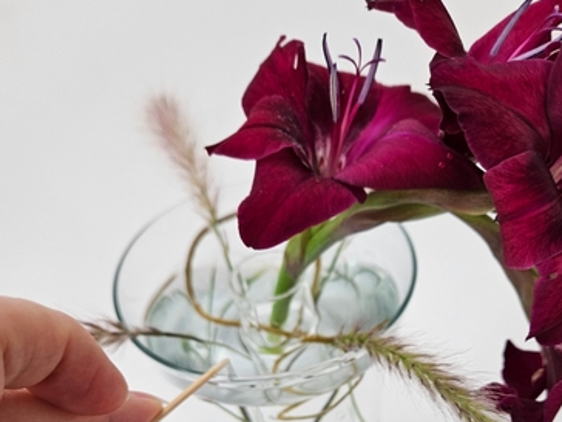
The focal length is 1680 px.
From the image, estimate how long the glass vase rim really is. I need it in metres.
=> 0.102
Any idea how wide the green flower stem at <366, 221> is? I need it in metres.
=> 0.009
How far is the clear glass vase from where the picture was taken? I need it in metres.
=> 0.639
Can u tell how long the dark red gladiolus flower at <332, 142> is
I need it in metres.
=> 0.082
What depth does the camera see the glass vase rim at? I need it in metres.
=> 0.601
